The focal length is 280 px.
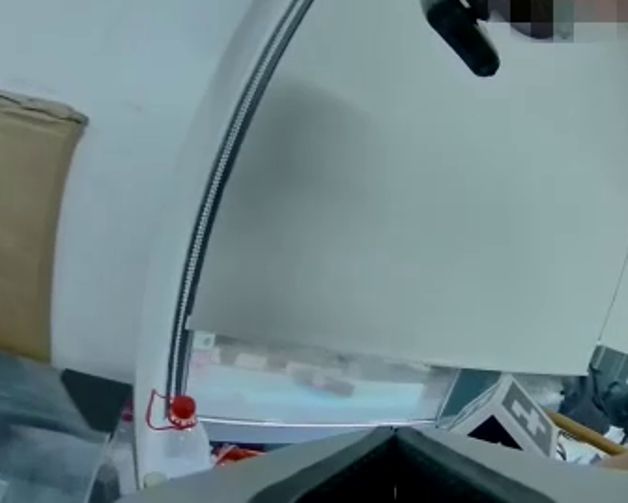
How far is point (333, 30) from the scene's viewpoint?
463 millimetres

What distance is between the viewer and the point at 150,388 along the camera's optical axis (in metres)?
0.343

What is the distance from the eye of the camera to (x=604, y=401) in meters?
1.163

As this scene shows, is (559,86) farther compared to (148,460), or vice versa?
(559,86)

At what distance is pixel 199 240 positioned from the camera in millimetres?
469

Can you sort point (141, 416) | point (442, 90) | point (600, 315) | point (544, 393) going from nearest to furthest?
1. point (141, 416)
2. point (442, 90)
3. point (600, 315)
4. point (544, 393)

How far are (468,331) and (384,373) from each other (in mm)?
462

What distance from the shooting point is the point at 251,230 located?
482 mm

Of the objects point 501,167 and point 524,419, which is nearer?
point 524,419

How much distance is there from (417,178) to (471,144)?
17.7cm

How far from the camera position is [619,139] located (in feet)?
2.505

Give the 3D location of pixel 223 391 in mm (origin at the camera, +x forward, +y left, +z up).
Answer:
(818, 295, -418)

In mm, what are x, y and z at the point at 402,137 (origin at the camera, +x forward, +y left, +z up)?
(524, -165, 229)

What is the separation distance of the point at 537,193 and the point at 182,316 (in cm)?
91.8

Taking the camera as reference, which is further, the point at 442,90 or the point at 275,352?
the point at 275,352

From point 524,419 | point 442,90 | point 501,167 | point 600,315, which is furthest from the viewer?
point 600,315

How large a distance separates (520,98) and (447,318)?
2.065 feet

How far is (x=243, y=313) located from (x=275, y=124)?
32.1 centimetres

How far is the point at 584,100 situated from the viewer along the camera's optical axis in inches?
26.02

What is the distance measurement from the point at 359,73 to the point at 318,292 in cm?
41.3

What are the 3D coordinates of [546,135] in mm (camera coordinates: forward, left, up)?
(627, -651, 372)

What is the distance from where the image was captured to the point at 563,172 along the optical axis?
0.668 metres

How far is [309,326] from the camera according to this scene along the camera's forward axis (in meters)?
0.526
